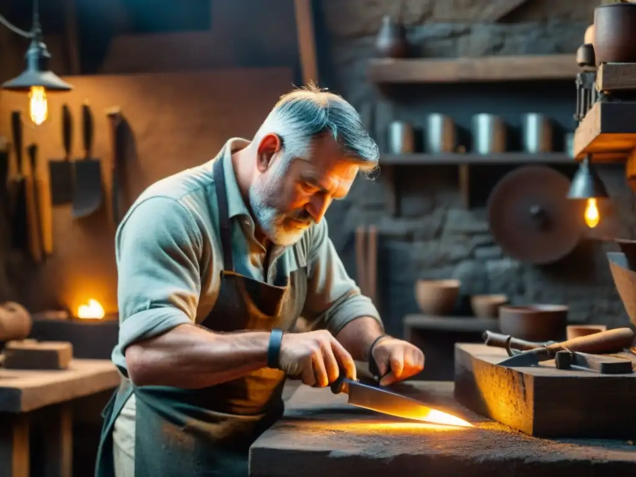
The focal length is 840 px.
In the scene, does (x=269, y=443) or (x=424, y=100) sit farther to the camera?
(x=424, y=100)

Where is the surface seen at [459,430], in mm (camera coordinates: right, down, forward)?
(386, 525, 2305)

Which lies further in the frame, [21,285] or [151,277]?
[21,285]

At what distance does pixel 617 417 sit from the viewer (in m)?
2.23

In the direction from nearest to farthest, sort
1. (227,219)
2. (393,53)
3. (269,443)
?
(269,443) → (227,219) → (393,53)

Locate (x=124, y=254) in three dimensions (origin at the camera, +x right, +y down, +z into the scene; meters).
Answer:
(-0.54, 0.04, 2.36)

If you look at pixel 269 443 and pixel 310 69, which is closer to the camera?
pixel 269 443

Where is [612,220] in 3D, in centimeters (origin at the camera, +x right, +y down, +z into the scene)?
(204, -12, 585)

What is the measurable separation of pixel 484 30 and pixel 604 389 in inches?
166

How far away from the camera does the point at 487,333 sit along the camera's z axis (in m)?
2.68

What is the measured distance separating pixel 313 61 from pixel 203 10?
1.18 metres

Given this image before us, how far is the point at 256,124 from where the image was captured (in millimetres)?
5832

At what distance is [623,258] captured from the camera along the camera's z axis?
8.55ft

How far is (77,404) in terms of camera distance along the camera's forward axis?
5.27 m

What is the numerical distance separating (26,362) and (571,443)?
289 centimetres

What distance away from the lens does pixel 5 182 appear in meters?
6.12

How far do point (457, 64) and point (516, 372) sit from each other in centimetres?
379

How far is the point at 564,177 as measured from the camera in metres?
5.76

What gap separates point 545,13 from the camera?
5.91m

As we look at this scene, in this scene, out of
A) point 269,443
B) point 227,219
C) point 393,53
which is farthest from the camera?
point 393,53

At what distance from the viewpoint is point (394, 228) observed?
6.13 meters

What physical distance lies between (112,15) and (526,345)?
485 cm

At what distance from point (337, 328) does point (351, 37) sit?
3.61m
